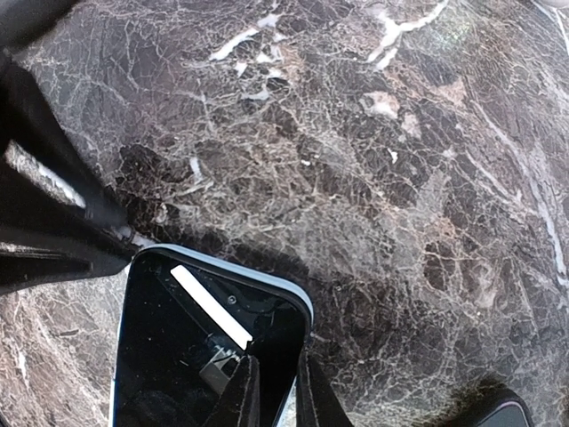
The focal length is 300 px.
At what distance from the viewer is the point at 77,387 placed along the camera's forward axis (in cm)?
12.6

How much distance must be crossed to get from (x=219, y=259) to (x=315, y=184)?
0.05 meters

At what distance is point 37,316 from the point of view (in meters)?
0.13

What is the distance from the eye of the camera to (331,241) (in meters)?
0.12

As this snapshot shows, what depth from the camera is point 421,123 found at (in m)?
0.11

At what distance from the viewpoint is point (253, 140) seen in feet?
0.40

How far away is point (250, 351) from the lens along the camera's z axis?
0.336 ft

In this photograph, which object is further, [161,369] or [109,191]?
[109,191]

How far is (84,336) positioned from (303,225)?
0.12m

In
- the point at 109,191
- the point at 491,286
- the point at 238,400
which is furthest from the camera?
the point at 109,191

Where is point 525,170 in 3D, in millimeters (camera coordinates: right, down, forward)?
(113, -20, 105)

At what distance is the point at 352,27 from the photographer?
0.392ft

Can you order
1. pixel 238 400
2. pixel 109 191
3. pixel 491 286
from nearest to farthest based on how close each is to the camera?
pixel 238 400 → pixel 491 286 → pixel 109 191

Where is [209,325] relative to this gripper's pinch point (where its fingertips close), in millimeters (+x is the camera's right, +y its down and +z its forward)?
(-25, -11, 12)

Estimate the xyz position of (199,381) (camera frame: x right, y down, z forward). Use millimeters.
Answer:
(-30, 65, 103)

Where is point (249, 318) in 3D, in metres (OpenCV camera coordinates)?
(-0.010, 0.037, 0.104)

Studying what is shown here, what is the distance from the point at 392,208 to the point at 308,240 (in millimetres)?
35

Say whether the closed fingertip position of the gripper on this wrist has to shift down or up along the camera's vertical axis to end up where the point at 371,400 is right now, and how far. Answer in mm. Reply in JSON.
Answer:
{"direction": "down", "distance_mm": 27}

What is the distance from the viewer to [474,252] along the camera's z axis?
107 millimetres

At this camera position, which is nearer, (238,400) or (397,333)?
(238,400)

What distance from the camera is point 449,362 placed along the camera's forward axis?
10.5 centimetres

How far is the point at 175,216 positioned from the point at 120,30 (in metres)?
0.12

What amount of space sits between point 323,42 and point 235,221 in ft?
0.29

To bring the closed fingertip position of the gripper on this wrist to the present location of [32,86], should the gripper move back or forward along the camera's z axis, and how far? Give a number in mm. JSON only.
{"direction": "back", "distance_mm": 21}

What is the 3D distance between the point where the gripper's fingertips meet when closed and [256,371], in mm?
15

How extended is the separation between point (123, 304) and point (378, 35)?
171mm

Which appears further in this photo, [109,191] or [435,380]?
[109,191]
